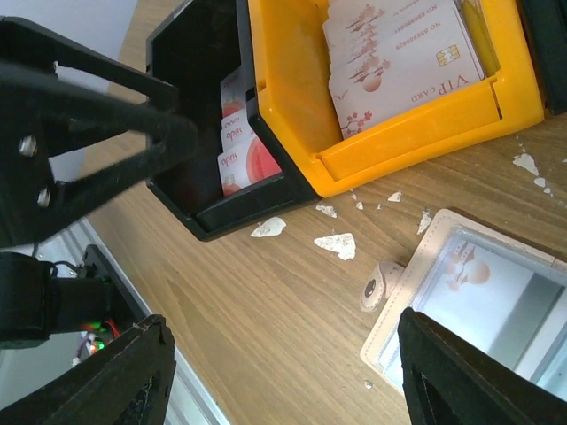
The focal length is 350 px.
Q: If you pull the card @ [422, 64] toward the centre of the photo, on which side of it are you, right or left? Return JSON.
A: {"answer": "left"}
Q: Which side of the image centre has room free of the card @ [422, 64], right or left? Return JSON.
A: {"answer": "left"}
